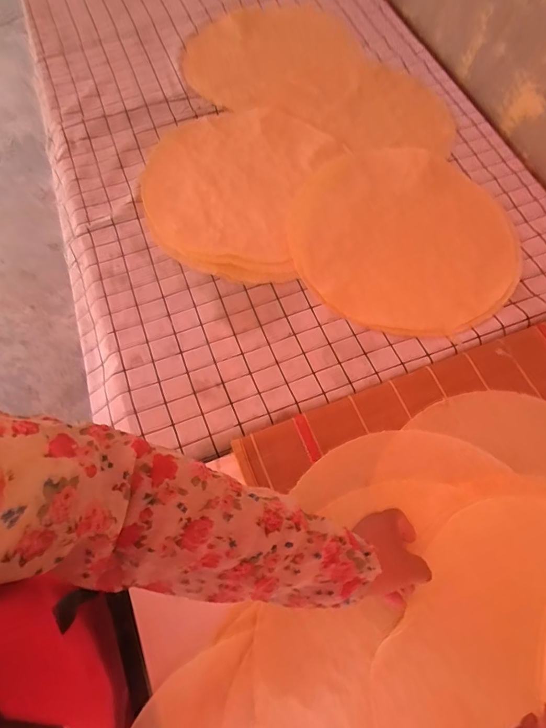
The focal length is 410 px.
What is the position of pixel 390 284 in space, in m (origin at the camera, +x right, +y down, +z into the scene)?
(0.188, -0.127, 0.654)

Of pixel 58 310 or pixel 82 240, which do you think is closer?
pixel 82 240

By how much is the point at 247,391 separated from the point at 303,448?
11.7 centimetres

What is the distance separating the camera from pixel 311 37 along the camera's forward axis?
90.7cm

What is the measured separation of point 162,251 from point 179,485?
0.482 meters

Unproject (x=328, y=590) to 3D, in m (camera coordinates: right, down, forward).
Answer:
(0.045, 0.185, 0.336)

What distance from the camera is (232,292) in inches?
25.53

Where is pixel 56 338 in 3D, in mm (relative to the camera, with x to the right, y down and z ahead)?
(-818, -96, 1544)

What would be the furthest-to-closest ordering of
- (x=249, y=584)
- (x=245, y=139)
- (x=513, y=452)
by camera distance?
(x=245, y=139)
(x=513, y=452)
(x=249, y=584)

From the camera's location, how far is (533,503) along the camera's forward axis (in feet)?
1.592

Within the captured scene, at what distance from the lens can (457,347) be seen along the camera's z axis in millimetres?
602

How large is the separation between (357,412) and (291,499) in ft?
0.672

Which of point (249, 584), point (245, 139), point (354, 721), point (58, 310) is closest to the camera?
point (249, 584)

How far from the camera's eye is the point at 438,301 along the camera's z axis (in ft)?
2.087

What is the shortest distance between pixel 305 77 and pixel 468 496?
2.810ft

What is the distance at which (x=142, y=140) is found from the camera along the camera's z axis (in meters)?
0.788

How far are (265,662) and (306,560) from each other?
0.601 ft

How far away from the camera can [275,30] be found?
89.2 centimetres

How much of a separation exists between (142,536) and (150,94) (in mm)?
861

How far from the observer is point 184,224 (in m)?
0.684

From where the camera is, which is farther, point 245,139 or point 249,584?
point 245,139

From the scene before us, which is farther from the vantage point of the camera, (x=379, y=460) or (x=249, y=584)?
(x=379, y=460)

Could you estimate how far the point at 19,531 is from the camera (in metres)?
0.213
